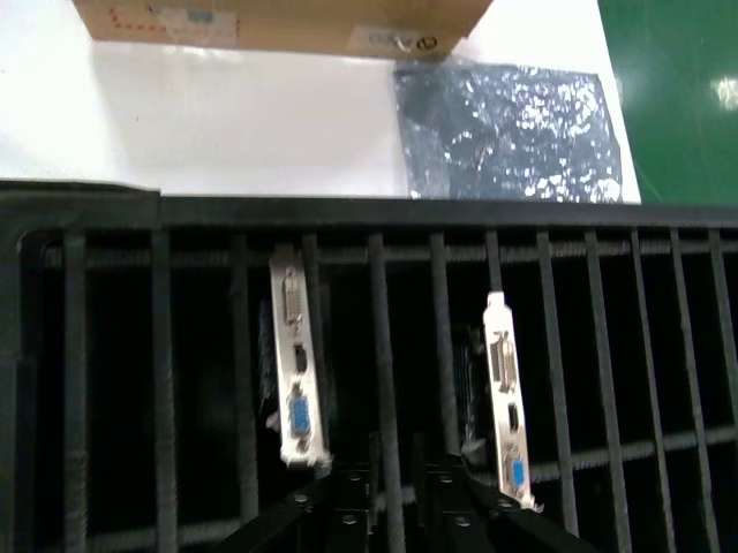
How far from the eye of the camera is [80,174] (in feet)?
1.07

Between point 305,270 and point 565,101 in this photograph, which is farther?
point 565,101

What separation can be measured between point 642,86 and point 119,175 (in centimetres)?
53.9

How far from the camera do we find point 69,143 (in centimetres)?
32.6

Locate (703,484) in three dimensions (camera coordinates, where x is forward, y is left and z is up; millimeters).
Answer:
(309, -230, -142)

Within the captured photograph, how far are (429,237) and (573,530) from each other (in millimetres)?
203

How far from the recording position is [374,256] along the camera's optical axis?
0.848 ft

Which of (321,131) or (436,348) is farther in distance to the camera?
(321,131)

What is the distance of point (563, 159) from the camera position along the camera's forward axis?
43.3 centimetres

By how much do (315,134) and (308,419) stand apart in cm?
24.9

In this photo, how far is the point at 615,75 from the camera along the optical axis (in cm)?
48.9

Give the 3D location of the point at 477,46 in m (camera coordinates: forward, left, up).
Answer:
(0.423, -0.100, 0.220)

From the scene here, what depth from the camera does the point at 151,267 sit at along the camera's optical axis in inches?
8.97

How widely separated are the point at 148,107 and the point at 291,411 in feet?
0.88

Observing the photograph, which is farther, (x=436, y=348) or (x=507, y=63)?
(x=507, y=63)

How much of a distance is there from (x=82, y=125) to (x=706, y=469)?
0.51 metres

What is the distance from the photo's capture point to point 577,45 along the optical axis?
0.47m

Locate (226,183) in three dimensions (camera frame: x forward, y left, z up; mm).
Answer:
(355, 114, 75)

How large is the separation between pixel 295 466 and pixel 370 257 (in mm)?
116

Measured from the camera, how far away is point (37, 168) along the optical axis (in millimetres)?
318

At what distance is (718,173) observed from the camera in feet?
1.71
